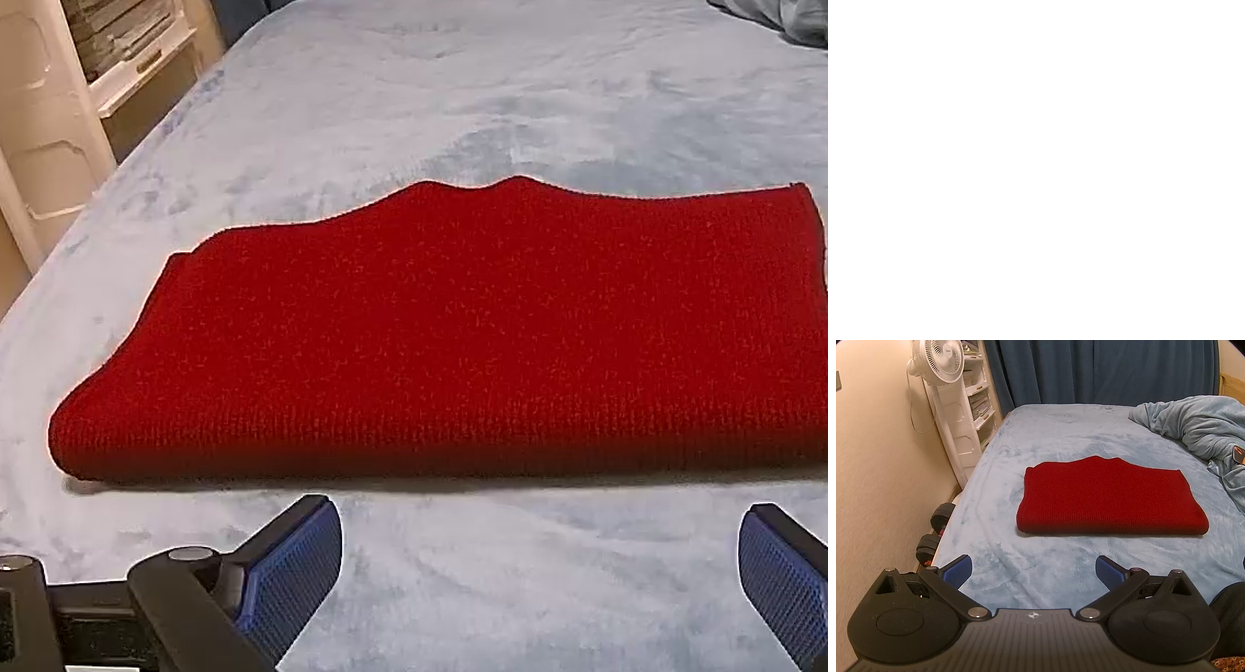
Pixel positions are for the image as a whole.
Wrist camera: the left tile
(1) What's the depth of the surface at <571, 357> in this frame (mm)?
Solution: It's about 477 mm away.
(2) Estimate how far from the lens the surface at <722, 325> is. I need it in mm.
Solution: 467 mm or so.
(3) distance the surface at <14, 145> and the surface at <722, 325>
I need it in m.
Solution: They're about 1.224 m apart.
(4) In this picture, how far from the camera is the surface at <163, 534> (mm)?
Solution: I'd say 470 mm.
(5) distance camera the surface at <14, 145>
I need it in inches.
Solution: Approximately 49.8 in.
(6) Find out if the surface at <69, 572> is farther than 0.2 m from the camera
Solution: Yep.
